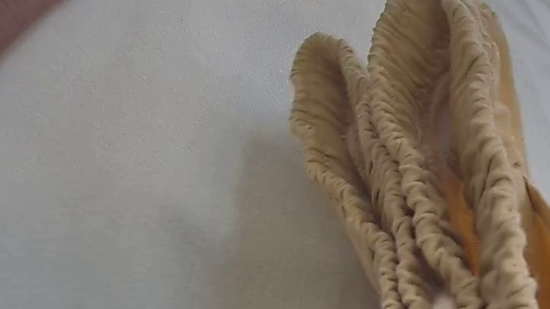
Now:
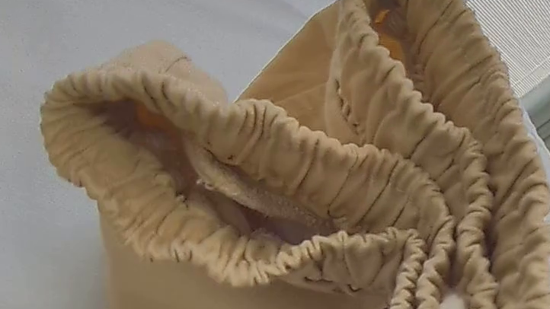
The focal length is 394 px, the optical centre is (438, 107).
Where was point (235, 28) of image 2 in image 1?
[490, 4]
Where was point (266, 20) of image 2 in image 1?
[509, 5]
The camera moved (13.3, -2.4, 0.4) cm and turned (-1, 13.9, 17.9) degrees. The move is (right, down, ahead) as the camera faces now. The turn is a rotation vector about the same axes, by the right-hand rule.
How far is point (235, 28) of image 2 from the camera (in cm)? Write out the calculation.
Same point in image 1: (490, 4)
Lens distortion: too large to triangulate
Depth ≈ 37.3 cm
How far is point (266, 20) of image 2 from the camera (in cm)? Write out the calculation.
Same point in image 1: (509, 5)
Lens distortion: too large to triangulate
Depth ≈ 42.4 cm
